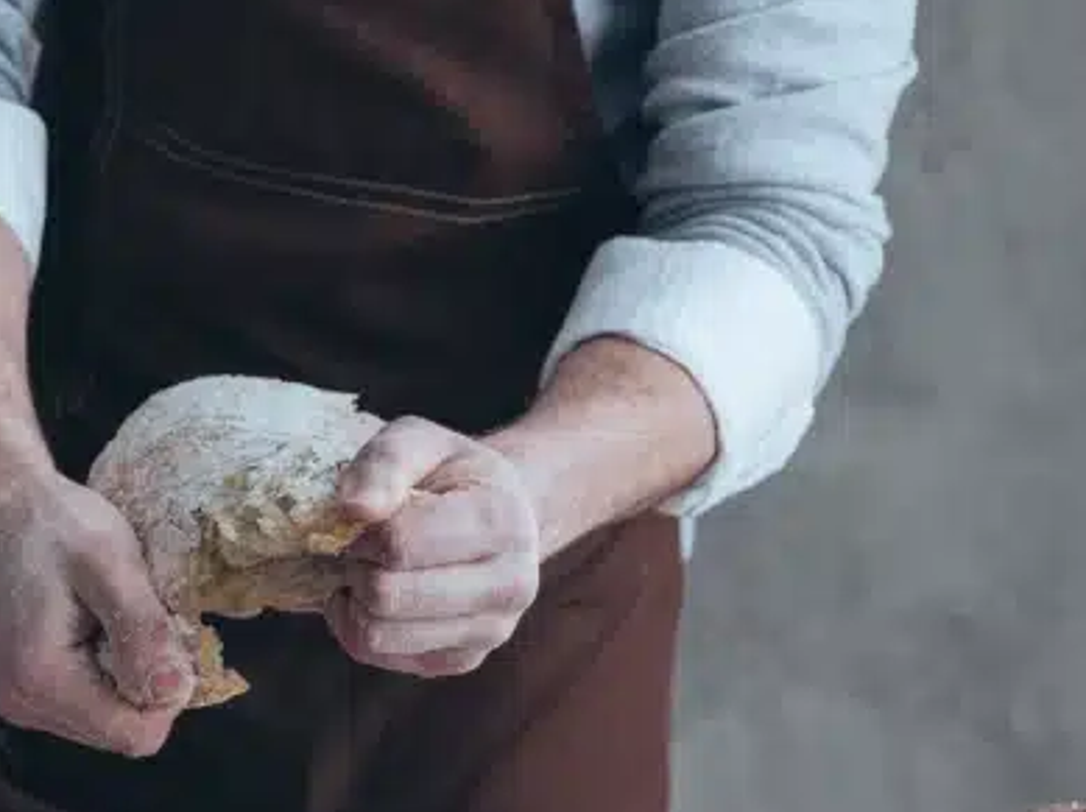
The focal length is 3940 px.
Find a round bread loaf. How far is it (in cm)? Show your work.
Pixel: (235, 500)
Endpoints: (202, 704), (255, 380)
Apparent size = √((255 − 202)² + (704 − 380)²) = 328 px
Physical size ≈ 13.7 cm
Distance from the camera = focal length × physical size ÷ apparent size = 3940 × 13.7 ÷ 328 = 164.6 cm
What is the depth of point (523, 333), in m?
1.81
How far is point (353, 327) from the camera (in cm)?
178.8
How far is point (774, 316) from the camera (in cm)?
178.5
